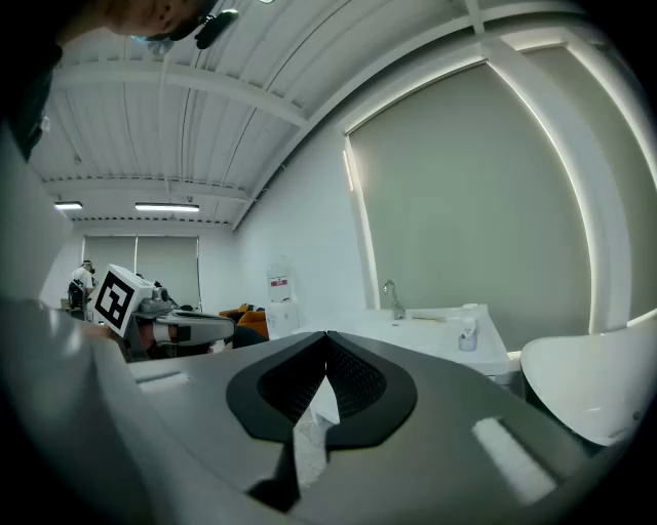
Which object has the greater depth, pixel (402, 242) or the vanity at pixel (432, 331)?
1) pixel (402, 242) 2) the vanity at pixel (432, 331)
1
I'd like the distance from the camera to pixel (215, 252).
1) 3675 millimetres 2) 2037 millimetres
1
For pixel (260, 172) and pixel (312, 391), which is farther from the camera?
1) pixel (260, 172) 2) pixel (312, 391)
1
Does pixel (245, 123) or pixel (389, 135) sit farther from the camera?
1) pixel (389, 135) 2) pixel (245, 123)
2
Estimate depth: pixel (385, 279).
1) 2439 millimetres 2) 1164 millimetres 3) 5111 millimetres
2
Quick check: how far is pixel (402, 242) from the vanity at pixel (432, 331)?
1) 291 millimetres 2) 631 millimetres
2
